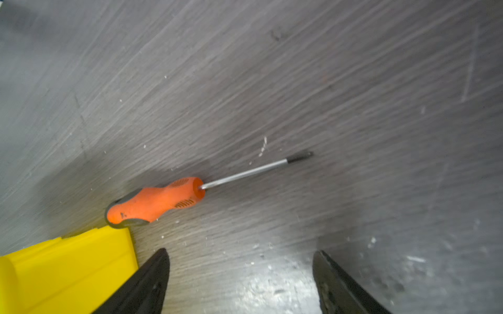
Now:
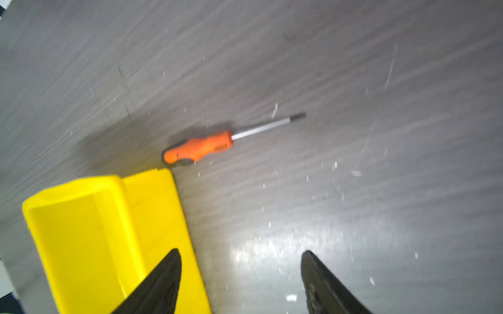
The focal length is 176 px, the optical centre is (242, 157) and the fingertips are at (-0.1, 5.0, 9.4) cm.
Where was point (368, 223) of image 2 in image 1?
out of view
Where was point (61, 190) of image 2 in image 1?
out of view
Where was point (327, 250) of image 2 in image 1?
out of view
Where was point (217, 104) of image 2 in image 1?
[184, 138]
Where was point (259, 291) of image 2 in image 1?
out of view
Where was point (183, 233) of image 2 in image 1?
out of view
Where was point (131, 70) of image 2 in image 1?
[87, 98]
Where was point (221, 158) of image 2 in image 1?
[190, 215]
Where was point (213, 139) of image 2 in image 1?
[173, 190]
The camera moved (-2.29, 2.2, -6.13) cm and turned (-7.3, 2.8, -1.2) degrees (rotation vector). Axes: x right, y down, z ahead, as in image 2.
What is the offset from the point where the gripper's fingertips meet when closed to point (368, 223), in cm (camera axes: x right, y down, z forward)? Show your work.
Match in image 1: out of view, so can't triangulate
Depth ≈ 15.6 cm
Right of the camera ≈ 11.3 cm
Down from the camera ≈ 5.4 cm
From the fingertips = (right, down, depth) - fingertips = (11.3, 5.4, 15.6) - (-0.1, 5.0, 9.4) = (11.4, 0.4, 6.2) cm
Between the fingers? no
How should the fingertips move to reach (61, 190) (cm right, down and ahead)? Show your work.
Match in image 1: out of view, so can't triangulate
Depth ≈ 19.5 cm
Right of the camera ≈ -20.0 cm
Down from the camera ≈ 3.4 cm
From the fingertips = (right, down, depth) - fingertips = (-20.0, 3.4, 19.5) - (-0.1, 5.0, 9.4) = (-19.9, -1.6, 10.1) cm
Between the fingers? no
